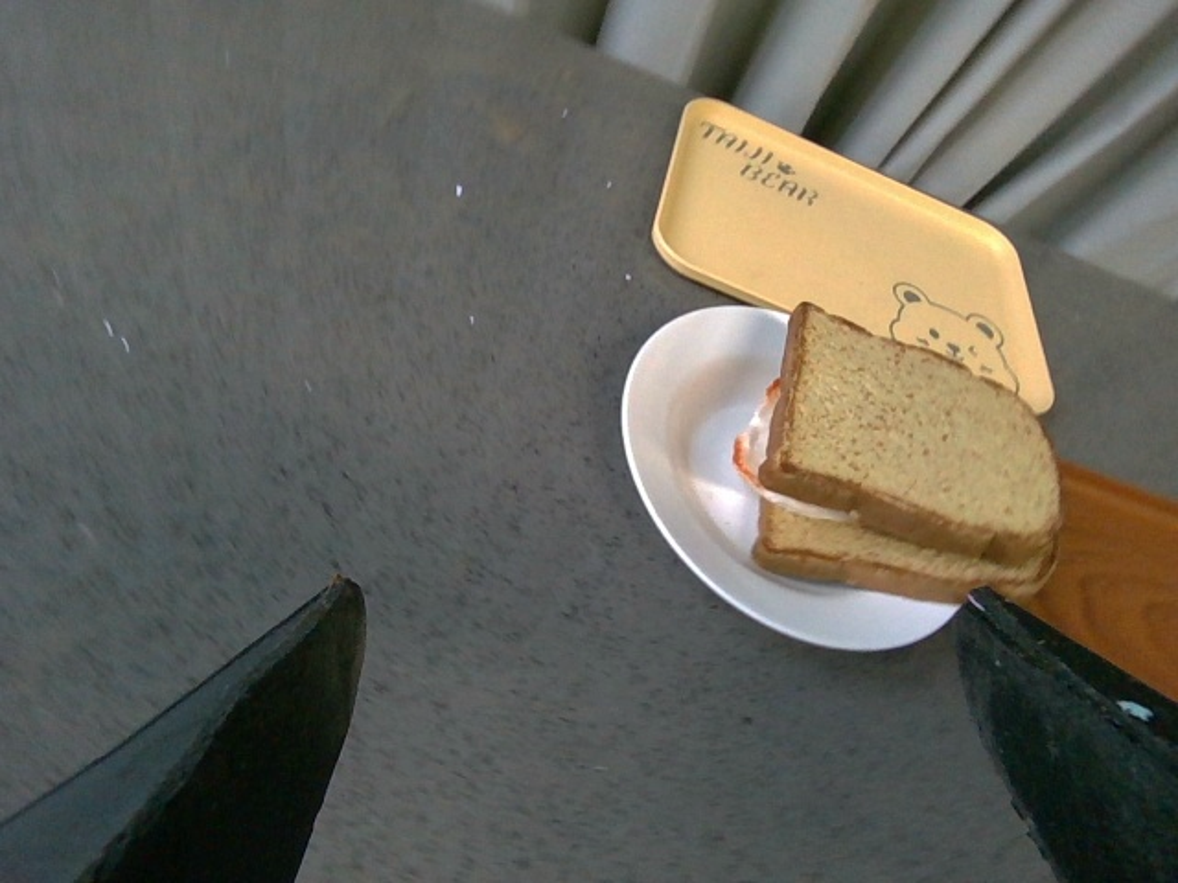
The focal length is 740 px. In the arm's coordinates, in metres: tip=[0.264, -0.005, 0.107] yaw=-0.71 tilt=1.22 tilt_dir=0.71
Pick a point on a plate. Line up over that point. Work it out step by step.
Plate: pixel (689, 431)
Where the gripper would land: (376, 849)
Error right in the picture ≈ 0.119 m
Error up in the picture ≈ 0.200 m
Picture right, in the arm's axes = (cos(yaw), sin(yaw)) = (cos(-0.71), sin(-0.71)) = (0.758, -0.652)
Picture up, in the arm's axes = (-sin(yaw), cos(yaw)) = (0.652, 0.758)
Move = error right × picture right + error up × picture up = 0.119 × (0.758, -0.652) + 0.200 × (0.652, 0.758) = (0.221, 0.074) m
Target = tip + move = (0.264, -0.005) + (0.221, 0.074) = (0.485, 0.069) m
Length of the move = √(0.221² + 0.074²) = 0.233 m
Lined up already (within 0.02 m)? 0.233 ≥ 0.02, so no
